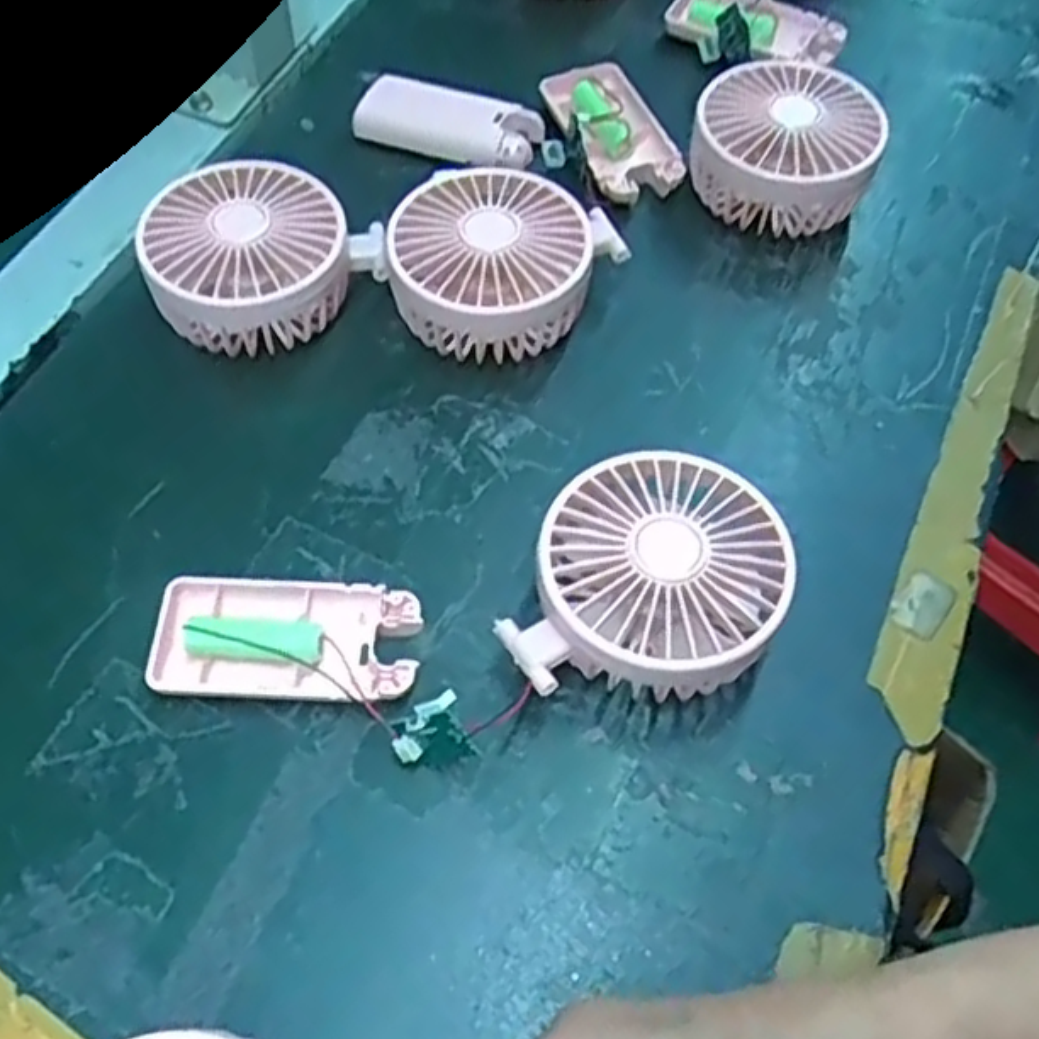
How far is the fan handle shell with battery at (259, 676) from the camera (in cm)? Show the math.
Opposite edges: (149, 651), (418, 662)
Actual size ≈ 9.8 cm
Size in the image = √((418 - 149)² + (662 - 651)²) = 269 px
Focal length ≈ 1000 px
Distance = focal length · actual size / size in the image = 1000 · 9.8 / 269 = 36.4 cm
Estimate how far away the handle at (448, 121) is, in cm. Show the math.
Opposite edges: (359, 100), (540, 142)
Actual size ≈ 9.2 cm
Size in the image = √((540 - 359)² + (142 - 100)²) = 186 px
Distance = focal length · actual size / size in the image = 1000 · 9.2 / 186 = 49.5 cm
